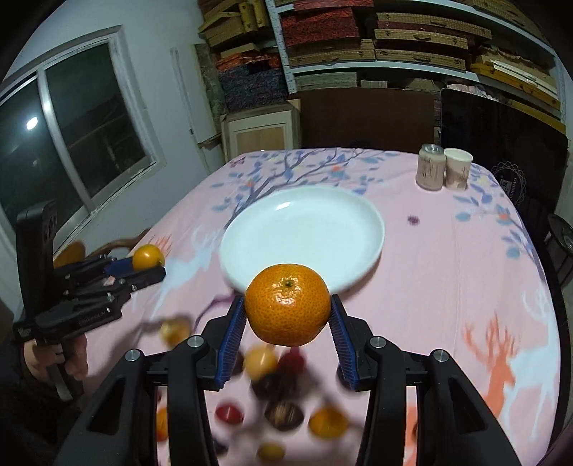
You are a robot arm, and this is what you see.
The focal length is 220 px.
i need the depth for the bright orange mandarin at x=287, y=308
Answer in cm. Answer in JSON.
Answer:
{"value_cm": 10.2}
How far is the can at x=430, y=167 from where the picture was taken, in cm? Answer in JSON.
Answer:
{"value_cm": 37.3}
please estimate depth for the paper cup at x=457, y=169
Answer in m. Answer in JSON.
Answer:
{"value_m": 0.350}
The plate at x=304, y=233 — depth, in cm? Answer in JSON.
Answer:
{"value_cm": 37.4}
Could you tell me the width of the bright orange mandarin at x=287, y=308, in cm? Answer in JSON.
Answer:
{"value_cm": 4.5}
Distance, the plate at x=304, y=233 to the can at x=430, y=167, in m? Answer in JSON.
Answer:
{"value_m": 0.305}
